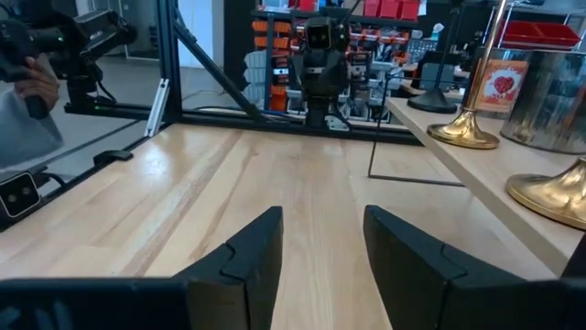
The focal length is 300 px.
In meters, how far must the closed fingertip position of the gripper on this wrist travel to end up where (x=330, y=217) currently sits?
0.317

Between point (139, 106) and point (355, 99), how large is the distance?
186.1 centimetres

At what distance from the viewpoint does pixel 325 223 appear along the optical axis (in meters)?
0.406

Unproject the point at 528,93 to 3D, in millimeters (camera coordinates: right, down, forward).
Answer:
(234, -73, 293)

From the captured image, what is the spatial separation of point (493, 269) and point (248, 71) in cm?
295.9

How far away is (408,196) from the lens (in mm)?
495

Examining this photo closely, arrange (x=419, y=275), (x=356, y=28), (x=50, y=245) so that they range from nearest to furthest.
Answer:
(x=419, y=275) < (x=50, y=245) < (x=356, y=28)

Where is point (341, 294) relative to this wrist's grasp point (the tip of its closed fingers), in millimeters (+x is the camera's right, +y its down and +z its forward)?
(36, 109, 186)

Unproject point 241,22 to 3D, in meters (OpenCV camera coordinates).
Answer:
(-0.649, -1.754, 3.591)

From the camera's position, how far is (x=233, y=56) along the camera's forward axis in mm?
3717

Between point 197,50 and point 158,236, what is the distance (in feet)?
1.622

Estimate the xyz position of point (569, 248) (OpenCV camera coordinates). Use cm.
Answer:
(13.5, 4.0, 14.5)

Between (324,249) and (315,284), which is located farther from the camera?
(324,249)

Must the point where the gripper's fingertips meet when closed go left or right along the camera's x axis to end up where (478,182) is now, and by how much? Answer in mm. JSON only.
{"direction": "right", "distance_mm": 123}

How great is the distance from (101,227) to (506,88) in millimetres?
546

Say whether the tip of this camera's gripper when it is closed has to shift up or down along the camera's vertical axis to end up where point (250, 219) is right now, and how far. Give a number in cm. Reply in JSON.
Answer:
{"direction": "down", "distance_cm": 5.3}

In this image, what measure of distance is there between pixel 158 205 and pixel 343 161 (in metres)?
0.359

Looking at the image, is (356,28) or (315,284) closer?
(315,284)

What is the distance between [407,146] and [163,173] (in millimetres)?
559

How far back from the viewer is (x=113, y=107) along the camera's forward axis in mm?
789

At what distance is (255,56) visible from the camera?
2.740 metres

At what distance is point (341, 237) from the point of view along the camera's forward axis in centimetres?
37.9

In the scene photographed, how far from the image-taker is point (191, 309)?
1.40 inches

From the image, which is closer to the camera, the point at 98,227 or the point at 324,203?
the point at 98,227

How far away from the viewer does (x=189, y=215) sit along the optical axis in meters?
0.397

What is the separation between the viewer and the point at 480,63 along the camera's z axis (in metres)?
0.403

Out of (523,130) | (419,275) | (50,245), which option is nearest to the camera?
(419,275)
